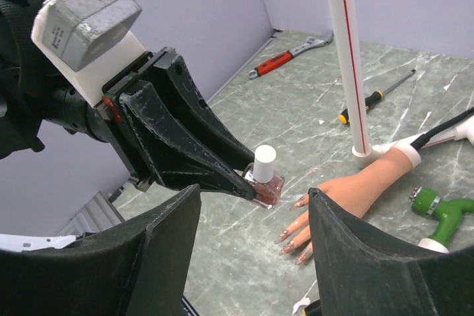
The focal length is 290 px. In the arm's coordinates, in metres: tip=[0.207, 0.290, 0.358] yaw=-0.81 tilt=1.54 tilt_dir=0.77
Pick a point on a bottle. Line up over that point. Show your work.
Bottle: at (261, 176)
Spot straight below the gripper: (347, 312)
Error right in the image ≈ -0.016 m
Error up in the image ≈ 0.047 m
Image right, in the arm's axes = (cos(yaw), sin(yaw)) = (cos(-0.81), sin(-0.81)) = (0.689, -0.724)
Image up, in the arm's axes = (-sin(yaw), cos(yaw)) = (0.724, 0.689)
Move = error right * image right + error up * image up = -0.016 * (0.689, -0.724) + 0.047 * (0.724, 0.689) = (0.023, 0.044) m
Goal = tip + move = (0.207, 0.290) + (0.023, 0.044) = (0.230, 0.334) m
Distance to move = sqrt(0.023^2 + 0.044^2) = 0.050 m
Lined up before moving (within 0.02 m)? 0.050 >= 0.02, so no
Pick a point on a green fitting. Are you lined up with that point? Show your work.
Green fitting: at (428, 204)
Spot straight below the gripper: (347, 312)
Error right in the image ≈ 0.144 m
Error up in the image ≈ 0.128 m
Image right, in the arm's axes = (cos(yaw), sin(yaw)) = (cos(-0.81), sin(-0.81)) = (0.689, -0.724)
Image up, in the arm's axes = (-sin(yaw), cos(yaw)) = (0.724, 0.689)
Move = error right * image right + error up * image up = 0.144 * (0.689, -0.724) + 0.128 * (0.724, 0.689) = (0.192, -0.016) m
Goal = tip + move = (0.207, 0.290) + (0.192, -0.016) = (0.399, 0.274) m
Distance to move = sqrt(0.192^2 + (-0.016)^2) = 0.193 m
Lined up (within 0.02 m)? 0.193 >= 0.02, so no
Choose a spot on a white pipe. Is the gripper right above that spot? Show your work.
White pipe: at (345, 47)
Spot straight below the gripper: (347, 312)
Error right in the image ≈ 0.073 m
Error up in the image ≈ 0.219 m
Image right, in the arm's axes = (cos(yaw), sin(yaw)) = (cos(-0.81), sin(-0.81)) = (0.689, -0.724)
Image up, in the arm's axes = (-sin(yaw), cos(yaw)) = (0.724, 0.689)
Move = error right * image right + error up * image up = 0.073 * (0.689, -0.724) + 0.219 * (0.724, 0.689) = (0.209, 0.098) m
Goal = tip + move = (0.207, 0.290) + (0.209, 0.098) = (0.416, 0.388) m
Distance to move = sqrt(0.209^2 + 0.098^2) = 0.231 m
Lined up (within 0.02 m)? 0.231 >= 0.02, so no
